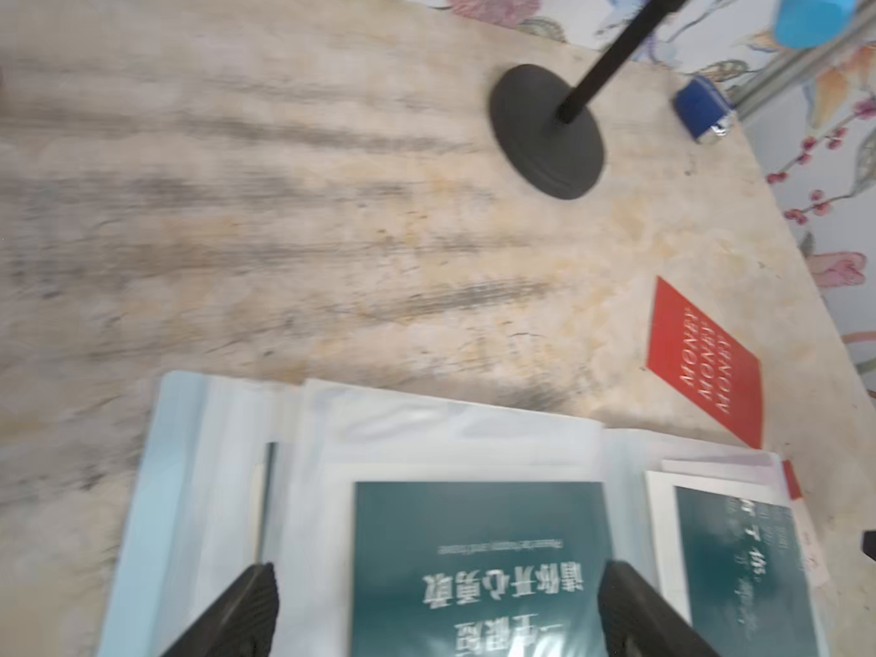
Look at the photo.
<question>How far forward until the jaws are level with the sleeved teal card at 480,597?
[A] 6cm
[B] 10cm</question>
<answer>A</answer>
<question>You're looking through the wrist camera. How would you move to aim straight at the sleeved teal card at 480,597?
[A] right 2cm and down 10cm
[B] right 2cm and up 10cm</question>
<answer>A</answer>
